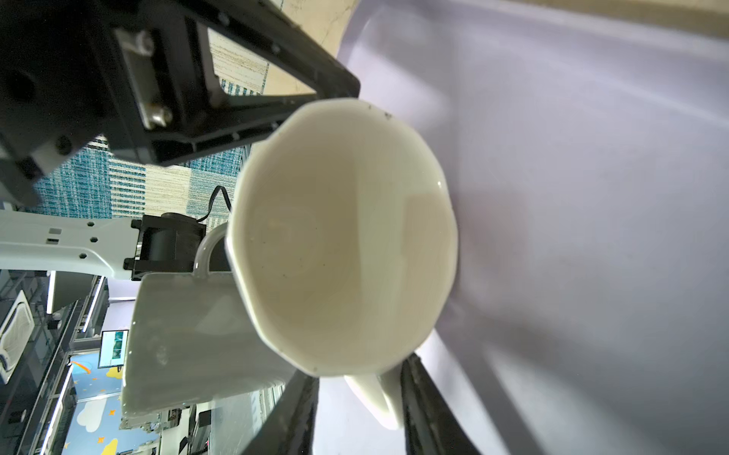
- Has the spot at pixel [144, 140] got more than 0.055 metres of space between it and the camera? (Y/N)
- Y
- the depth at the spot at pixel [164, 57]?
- Maybe 0.082 metres.
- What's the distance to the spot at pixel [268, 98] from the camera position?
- Close to 0.105 metres.
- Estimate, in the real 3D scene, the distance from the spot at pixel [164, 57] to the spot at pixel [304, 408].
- It's about 0.109 metres.
